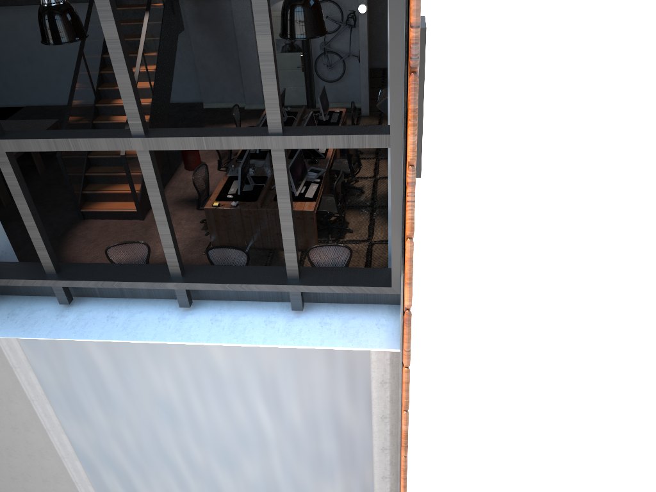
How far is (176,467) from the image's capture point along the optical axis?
15.1ft

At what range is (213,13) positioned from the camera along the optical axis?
13.2 meters

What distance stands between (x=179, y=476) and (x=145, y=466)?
11.3 inches

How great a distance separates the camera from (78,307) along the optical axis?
3.20 m

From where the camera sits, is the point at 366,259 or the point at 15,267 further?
the point at 366,259

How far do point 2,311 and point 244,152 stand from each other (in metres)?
7.51

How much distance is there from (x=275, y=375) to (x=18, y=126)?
1107 cm

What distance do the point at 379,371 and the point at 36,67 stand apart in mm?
14733

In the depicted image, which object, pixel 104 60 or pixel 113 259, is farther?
pixel 104 60

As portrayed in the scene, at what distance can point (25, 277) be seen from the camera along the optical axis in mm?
3053

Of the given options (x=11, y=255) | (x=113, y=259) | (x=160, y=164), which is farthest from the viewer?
(x=160, y=164)

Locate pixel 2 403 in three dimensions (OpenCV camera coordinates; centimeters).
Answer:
(-250, 121, 436)

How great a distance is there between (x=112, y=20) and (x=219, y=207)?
6653mm

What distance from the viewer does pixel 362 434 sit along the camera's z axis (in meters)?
4.10

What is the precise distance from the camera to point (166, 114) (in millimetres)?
11102

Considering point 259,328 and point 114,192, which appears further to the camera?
point 114,192

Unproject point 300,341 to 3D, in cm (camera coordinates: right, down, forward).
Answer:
(-14, 48, 287)

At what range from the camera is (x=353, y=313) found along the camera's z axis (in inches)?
119

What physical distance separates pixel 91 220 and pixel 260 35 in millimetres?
8944

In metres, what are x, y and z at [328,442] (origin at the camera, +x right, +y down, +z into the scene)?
(0.01, 1.45, 4.19)

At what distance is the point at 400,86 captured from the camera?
7.26 ft

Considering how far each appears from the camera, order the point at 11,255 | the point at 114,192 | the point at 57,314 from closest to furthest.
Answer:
1. the point at 57,314
2. the point at 11,255
3. the point at 114,192

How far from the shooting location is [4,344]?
13.0 feet
